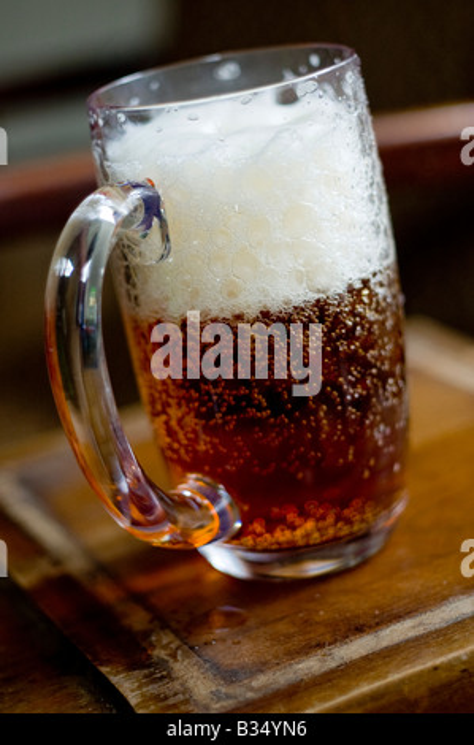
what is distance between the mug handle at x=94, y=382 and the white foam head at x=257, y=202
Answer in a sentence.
It comes to 6.8 cm.
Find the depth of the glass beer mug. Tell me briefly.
Estimated at 42.5 cm.
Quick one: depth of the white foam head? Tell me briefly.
Roughly 41.9 cm from the viewpoint.
